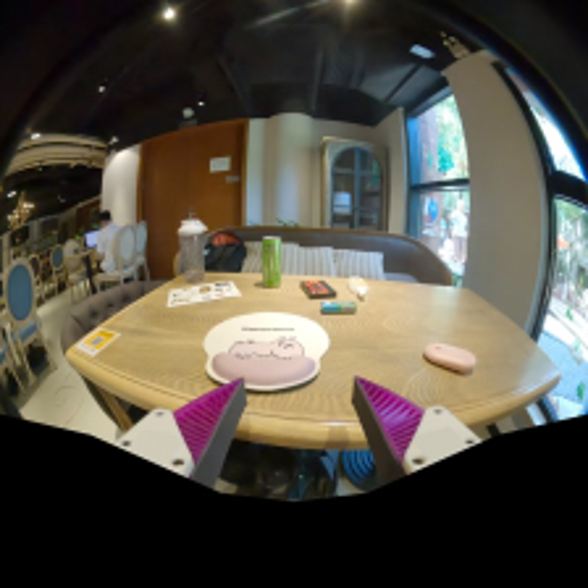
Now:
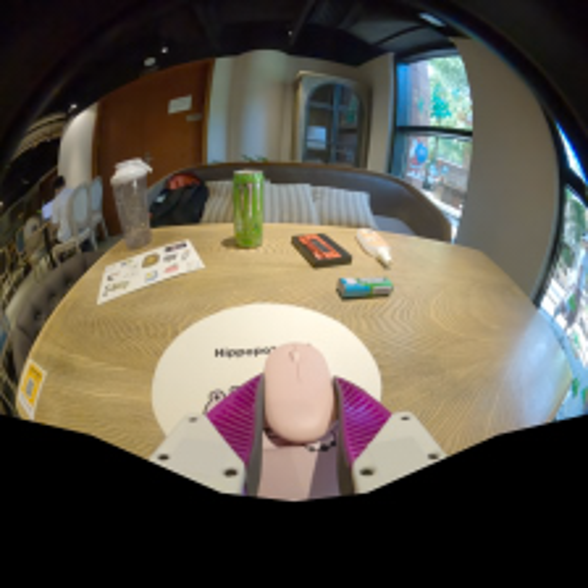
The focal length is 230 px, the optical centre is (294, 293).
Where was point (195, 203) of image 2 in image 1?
[235, 259]
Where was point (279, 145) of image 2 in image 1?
[310, 210]
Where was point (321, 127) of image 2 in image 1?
[346, 192]
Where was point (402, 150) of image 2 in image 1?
[418, 209]
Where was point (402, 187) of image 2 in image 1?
[413, 245]
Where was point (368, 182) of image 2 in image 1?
[382, 243]
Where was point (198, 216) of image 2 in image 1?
[238, 269]
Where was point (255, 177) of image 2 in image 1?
[275, 241]
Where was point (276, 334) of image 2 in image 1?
[277, 324]
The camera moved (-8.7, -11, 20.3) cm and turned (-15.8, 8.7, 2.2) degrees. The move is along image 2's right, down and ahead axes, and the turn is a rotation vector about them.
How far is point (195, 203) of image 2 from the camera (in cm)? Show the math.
Same point in image 1: (235, 259)
Lens distortion: too large to triangulate
Estimated depth: about 116.3 cm
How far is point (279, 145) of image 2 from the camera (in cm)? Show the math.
Same point in image 1: (310, 210)
Lens distortion: too large to triangulate
Estimated depth: about 234.0 cm
